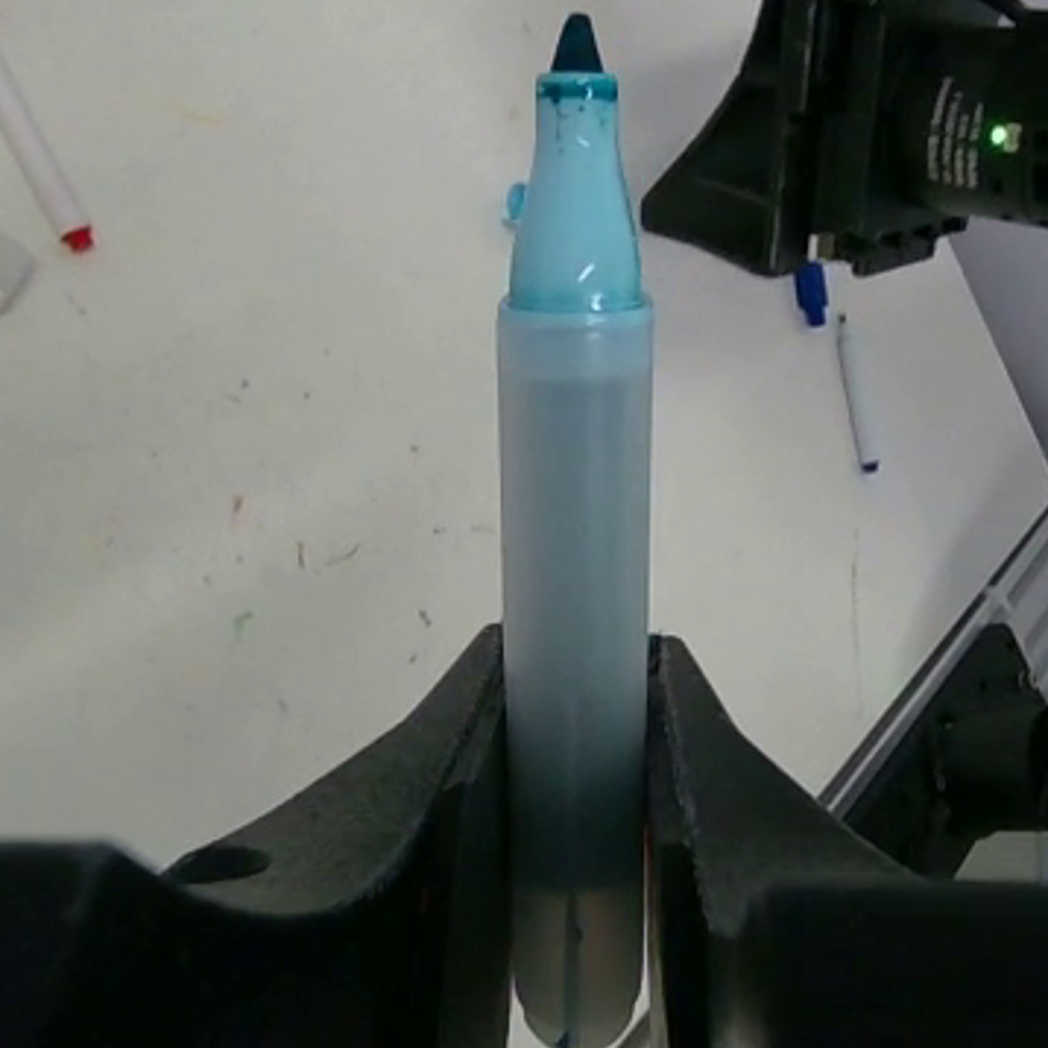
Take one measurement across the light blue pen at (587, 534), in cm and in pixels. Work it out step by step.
Real span: about 1.4 cm
Opposite edges: (502, 534), (648, 534)
Apparent span = 648 - 502 = 146 px
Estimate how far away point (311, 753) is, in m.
0.380
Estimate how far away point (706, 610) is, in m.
0.515
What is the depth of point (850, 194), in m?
0.352
